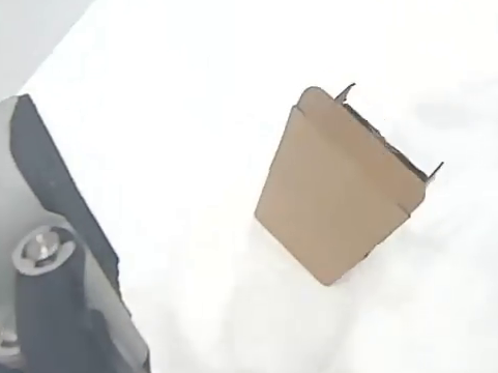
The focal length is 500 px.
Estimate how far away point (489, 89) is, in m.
0.513
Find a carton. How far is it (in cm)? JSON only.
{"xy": [333, 198], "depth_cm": 27.5}
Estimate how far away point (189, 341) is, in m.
0.325
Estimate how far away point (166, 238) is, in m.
0.357
